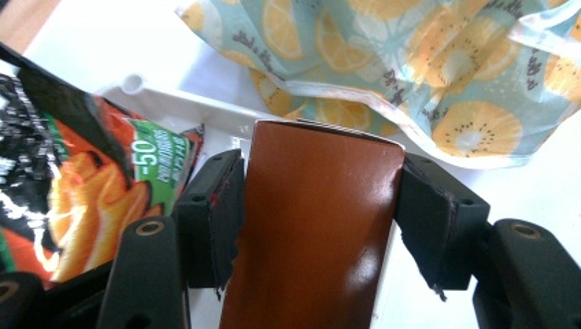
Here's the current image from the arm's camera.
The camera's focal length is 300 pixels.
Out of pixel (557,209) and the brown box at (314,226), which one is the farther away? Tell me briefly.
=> Pixel (557,209), by depth.
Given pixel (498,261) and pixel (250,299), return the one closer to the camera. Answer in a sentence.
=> It's pixel (498,261).
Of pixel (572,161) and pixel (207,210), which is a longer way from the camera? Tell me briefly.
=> Pixel (572,161), I'd say.
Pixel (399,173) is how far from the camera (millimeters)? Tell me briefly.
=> Around 88 millimeters.
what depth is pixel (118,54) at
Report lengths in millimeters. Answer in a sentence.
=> The depth is 252 millimeters.
